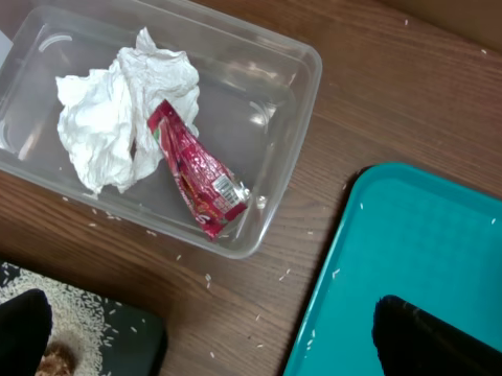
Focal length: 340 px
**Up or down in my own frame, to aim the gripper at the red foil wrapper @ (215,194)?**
Down

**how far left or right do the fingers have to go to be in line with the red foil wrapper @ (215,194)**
2 mm right

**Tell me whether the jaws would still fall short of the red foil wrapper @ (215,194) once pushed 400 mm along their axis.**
No

